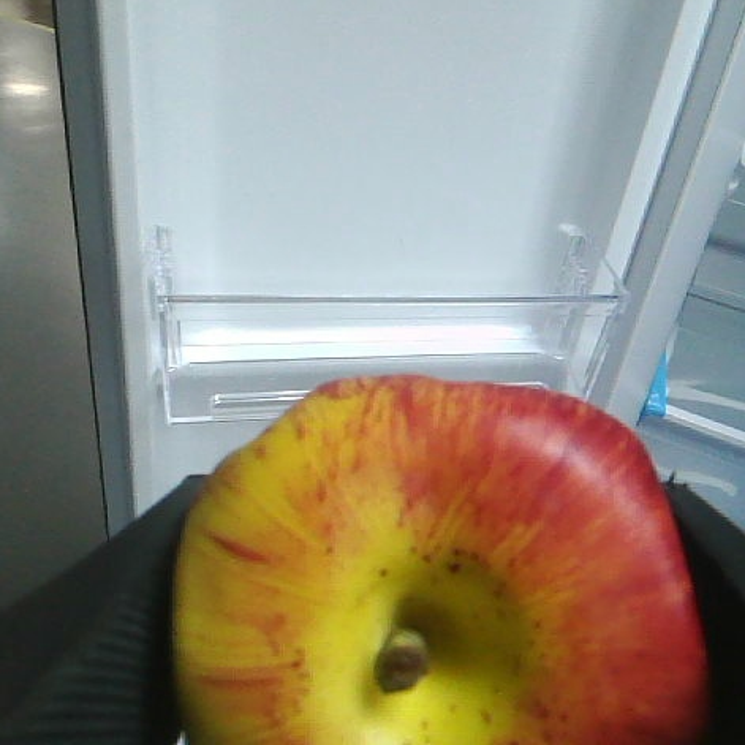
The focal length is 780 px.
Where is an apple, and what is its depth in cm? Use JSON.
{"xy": [431, 562], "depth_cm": 9.3}
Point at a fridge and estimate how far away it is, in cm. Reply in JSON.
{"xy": [658, 206], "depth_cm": 50.5}
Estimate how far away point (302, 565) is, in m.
0.09
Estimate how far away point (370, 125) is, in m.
0.45
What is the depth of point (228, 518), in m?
0.09
